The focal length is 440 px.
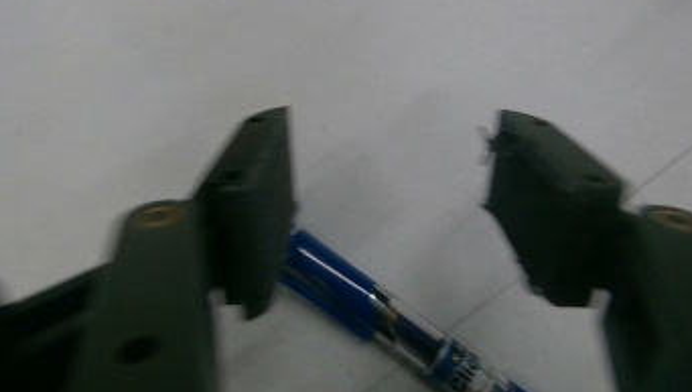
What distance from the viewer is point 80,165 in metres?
0.13

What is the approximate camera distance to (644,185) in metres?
0.13

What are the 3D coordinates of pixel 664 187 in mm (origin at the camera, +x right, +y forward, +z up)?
(99, 132, 2)

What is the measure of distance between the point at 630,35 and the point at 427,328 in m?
0.12

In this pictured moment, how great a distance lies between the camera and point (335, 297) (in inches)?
4.58

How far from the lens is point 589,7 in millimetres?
147

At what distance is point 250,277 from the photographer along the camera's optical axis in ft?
0.27

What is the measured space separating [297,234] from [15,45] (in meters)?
0.11

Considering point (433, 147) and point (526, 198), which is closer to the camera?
point (526, 198)

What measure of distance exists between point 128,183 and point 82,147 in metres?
0.02

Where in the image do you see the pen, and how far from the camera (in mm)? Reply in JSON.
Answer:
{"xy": [410, 332], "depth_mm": 114}

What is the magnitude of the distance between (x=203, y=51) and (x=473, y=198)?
0.10 m

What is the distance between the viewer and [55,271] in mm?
126

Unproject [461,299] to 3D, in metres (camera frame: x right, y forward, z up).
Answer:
(0.033, 0.124, -0.029)

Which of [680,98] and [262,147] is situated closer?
[262,147]

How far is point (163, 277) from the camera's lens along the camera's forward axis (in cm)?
6.4

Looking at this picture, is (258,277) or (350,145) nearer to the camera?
(258,277)

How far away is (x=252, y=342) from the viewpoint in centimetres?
12.1
